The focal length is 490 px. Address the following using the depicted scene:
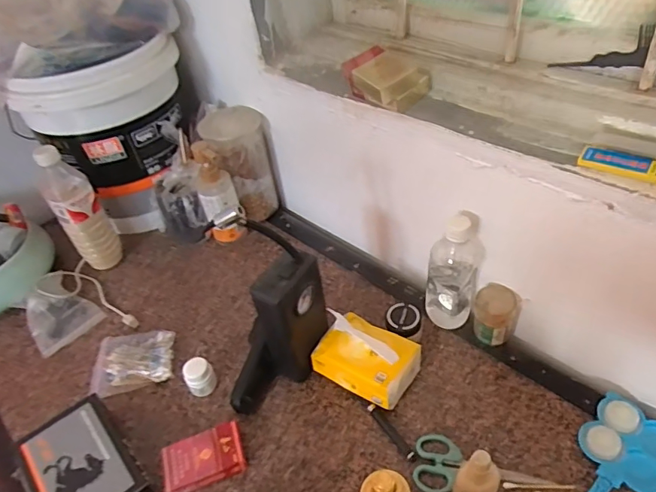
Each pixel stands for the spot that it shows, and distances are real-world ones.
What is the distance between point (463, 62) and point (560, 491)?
503 millimetres

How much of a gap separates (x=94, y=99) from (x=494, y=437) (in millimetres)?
723

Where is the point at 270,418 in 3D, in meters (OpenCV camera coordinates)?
(-0.073, 0.220, 0.628)

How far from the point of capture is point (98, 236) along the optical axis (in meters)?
0.822

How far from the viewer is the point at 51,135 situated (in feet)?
2.564

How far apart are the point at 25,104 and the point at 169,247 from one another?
11.89 inches

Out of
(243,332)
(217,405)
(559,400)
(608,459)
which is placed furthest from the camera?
(243,332)

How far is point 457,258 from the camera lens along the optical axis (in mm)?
613

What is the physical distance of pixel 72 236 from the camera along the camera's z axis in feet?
2.641

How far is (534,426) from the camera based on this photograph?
0.574 m

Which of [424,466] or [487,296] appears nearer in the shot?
[424,466]

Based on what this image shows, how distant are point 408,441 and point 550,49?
48.6 centimetres

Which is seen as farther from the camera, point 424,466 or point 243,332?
point 243,332

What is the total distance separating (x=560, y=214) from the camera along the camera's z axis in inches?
20.56

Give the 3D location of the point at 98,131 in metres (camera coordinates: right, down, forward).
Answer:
(-0.355, -0.178, 0.775)

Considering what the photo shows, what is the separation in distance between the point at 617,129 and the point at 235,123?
566 mm

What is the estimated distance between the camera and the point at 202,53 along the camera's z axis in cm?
85.7

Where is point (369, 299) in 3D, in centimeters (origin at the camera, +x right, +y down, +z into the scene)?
(6.3, 8.2, 74.7)

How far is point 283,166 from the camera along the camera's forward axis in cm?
89.1

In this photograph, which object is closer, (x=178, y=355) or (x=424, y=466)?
(x=424, y=466)

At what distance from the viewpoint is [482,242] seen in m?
0.629

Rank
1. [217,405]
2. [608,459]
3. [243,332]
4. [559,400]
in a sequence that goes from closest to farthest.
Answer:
[608,459], [559,400], [217,405], [243,332]

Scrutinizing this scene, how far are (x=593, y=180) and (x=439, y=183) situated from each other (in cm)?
19.8
